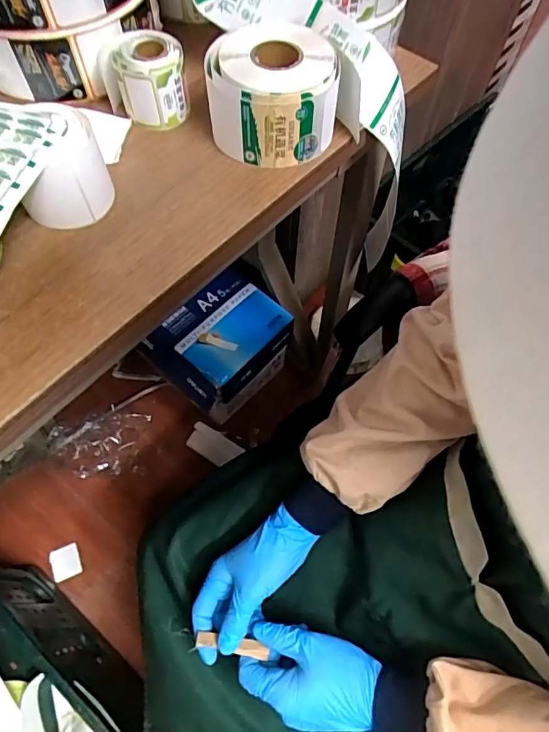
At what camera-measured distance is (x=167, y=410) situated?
109.2 centimetres

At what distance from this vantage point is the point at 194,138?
1.487 feet

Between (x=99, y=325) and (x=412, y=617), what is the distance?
14.30 inches

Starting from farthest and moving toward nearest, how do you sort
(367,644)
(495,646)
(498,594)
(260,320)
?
1. (260,320)
2. (367,644)
3. (495,646)
4. (498,594)

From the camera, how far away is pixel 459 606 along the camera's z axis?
379 millimetres

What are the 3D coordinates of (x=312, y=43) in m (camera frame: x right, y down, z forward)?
(0.034, -0.284, 0.428)

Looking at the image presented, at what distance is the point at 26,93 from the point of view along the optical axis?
0.467 m

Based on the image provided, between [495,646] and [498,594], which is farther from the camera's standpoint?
[495,646]

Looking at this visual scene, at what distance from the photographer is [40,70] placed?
44.3 centimetres

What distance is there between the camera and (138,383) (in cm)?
111.3

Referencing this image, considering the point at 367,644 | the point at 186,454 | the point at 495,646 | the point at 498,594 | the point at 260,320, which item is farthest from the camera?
the point at 186,454

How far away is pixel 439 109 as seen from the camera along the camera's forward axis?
1085 millimetres

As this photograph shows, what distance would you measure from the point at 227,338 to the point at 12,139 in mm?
581

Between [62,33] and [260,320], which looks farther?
[260,320]

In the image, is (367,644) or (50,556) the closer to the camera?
(367,644)

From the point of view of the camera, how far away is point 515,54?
4.512 ft

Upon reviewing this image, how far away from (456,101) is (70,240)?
108.3cm

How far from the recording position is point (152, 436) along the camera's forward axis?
42.20 inches

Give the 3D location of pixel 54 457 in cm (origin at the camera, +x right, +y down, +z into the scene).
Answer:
(-45.9, 19.1, 101.5)

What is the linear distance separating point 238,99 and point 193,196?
8.5 cm

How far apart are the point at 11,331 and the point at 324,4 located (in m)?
0.378

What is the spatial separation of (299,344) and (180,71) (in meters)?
0.690

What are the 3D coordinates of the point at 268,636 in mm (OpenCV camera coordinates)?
(-6, 253, 444)
